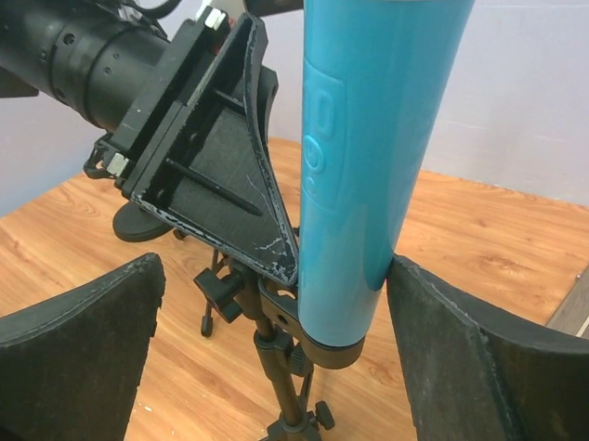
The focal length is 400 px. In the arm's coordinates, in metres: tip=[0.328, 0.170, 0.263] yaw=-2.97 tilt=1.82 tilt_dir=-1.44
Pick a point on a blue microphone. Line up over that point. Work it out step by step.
Blue microphone: pixel (383, 39)
Going straight down, the gripper lands: below the picture
Gap right in the picture: about 0.036 m
Gap up in the picture: about -0.032 m (as if seen from straight overhead; perspective puts the point's pixel above the landing spot)
Picture right, in the arm's axes = (cos(yaw), sin(yaw)) = (cos(-2.97), sin(-2.97)) = (-0.985, -0.171)
Picture up, in the arm's axes = (-sin(yaw), cos(yaw)) = (0.171, -0.985)
Move = gap right * picture right + gap up * picture up = 0.036 * (-0.985, -0.171) + (-0.032) * (0.171, -0.985) = (-0.041, 0.025) m
New position = tip + move = (0.328, 0.170) + (-0.041, 0.025) = (0.287, 0.195) m
Length of the move = sqrt((-0.041)^2 + 0.025^2) = 0.048 m
Lined up before moving (within 0.02 m)? 0.048 >= 0.02, so no
